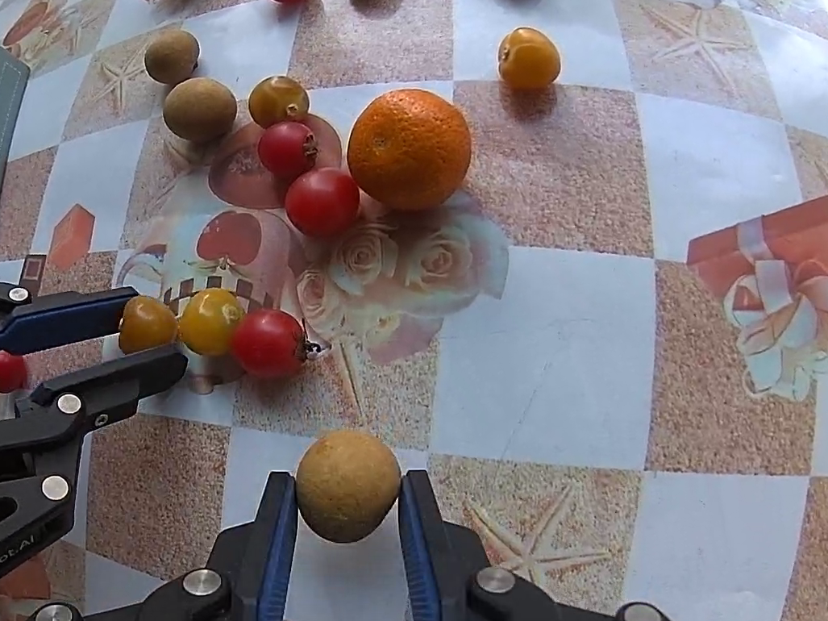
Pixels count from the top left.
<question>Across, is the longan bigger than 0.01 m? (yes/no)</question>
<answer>yes</answer>
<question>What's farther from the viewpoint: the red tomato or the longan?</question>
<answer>red tomato</answer>
